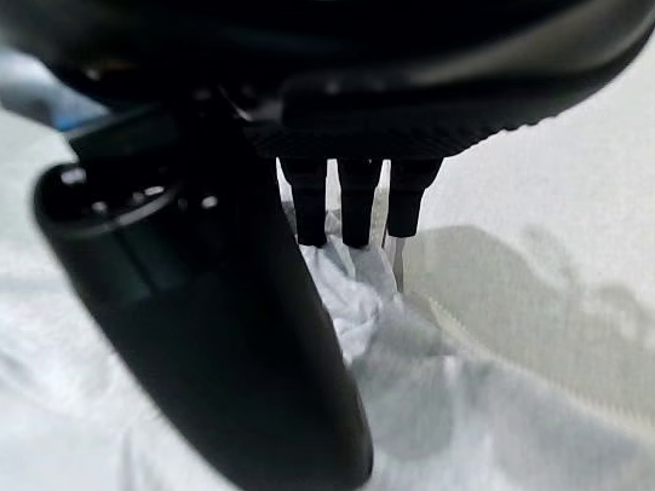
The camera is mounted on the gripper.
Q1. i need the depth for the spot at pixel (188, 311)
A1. The depth of the spot at pixel (188, 311) is 0.066 m.

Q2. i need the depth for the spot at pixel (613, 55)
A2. The depth of the spot at pixel (613, 55) is 0.074 m.

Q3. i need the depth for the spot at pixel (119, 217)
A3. The depth of the spot at pixel (119, 217) is 0.058 m.

